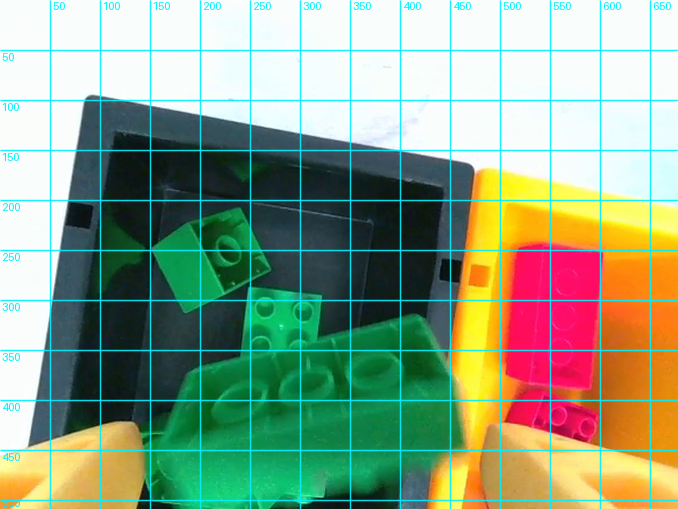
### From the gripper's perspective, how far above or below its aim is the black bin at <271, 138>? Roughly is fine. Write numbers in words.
fifty millimetres up

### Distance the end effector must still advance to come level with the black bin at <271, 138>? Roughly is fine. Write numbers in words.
seventy-three millimetres

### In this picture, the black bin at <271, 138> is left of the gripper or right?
left

